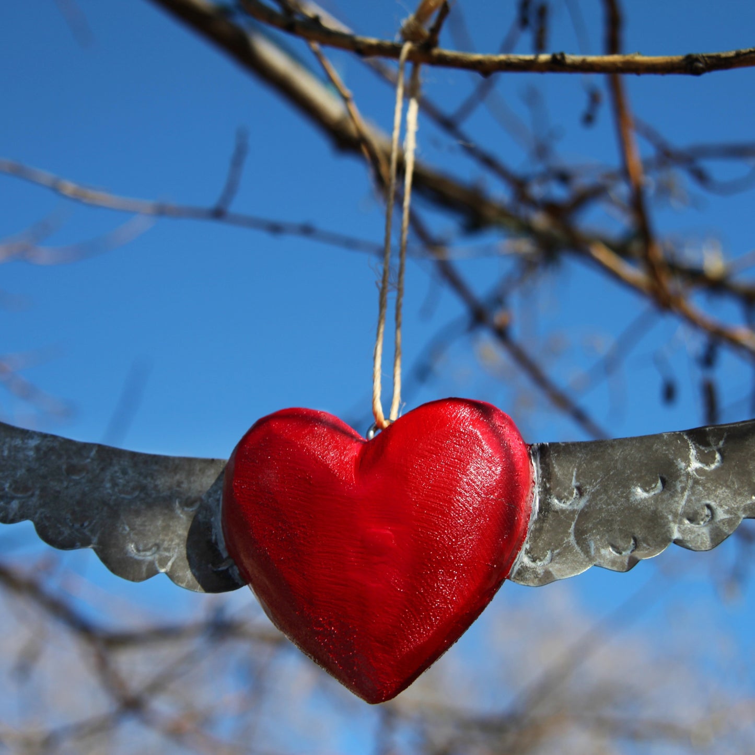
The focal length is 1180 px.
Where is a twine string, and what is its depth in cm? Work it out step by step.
Pixel: (384, 278)
Opposite edges: (381, 429), (408, 42)
Size in the image = sqrt((408 - 381)**2 + (429 - 42)**2) = 388 px
Real size ~ 10.5 cm
Depth = focal length * real size / size in the image = 1180 * 10.5 / 388 = 31.9 cm
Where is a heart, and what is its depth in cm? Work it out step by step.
Pixel: (378, 532)
Opposite edges: (242, 575), (530, 483)
Size in the image = sqrt((530 - 242)**2 + (575 - 483)**2) = 302 px
Real size ~ 7.4 cm
Depth = focal length * real size / size in the image = 1180 * 7.4 / 302 = 28.9 cm
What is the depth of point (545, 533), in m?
0.294
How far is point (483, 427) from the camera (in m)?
0.293
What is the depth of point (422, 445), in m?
0.291
